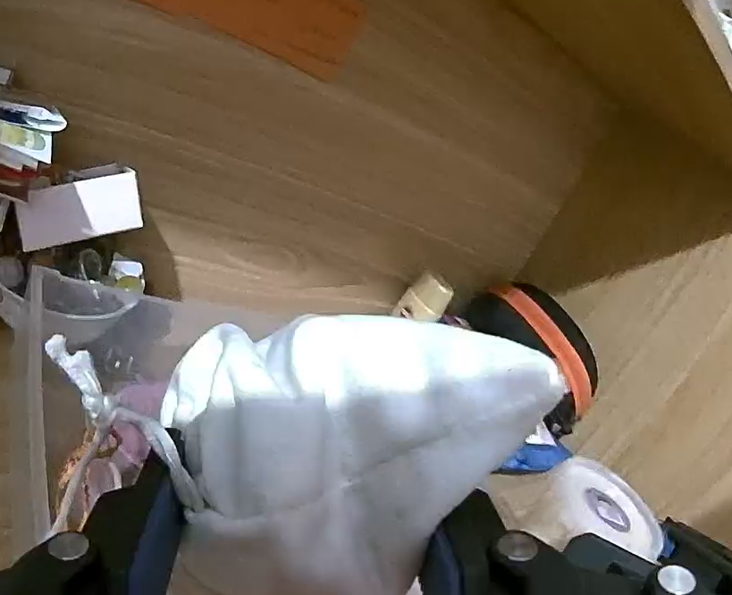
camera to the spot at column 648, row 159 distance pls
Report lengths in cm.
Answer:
About 50.4 cm
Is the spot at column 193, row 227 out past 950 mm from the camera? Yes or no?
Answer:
No
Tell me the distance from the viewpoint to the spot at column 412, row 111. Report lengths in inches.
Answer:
About 16.8 in
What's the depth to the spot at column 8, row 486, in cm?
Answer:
About 21.4 cm
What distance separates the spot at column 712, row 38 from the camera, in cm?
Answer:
About 20.9 cm
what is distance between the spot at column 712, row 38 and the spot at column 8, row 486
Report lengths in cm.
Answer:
About 40.9 cm
